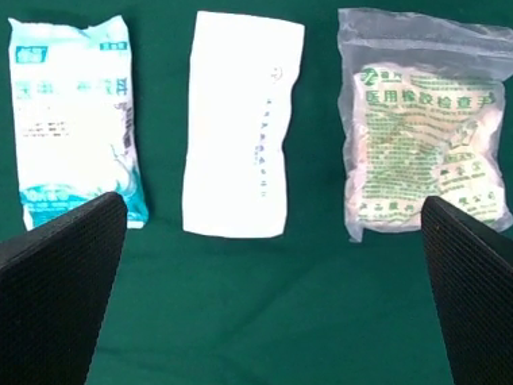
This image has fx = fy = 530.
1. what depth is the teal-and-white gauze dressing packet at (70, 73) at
It's 24.5 centimeters away.
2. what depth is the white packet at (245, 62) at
It's 26.1 centimeters away.
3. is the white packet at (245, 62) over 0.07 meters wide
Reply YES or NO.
NO.
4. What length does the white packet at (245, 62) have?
My estimate is 11.5 centimeters.
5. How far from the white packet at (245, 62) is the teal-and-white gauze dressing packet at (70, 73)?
I get 8.2 centimeters.
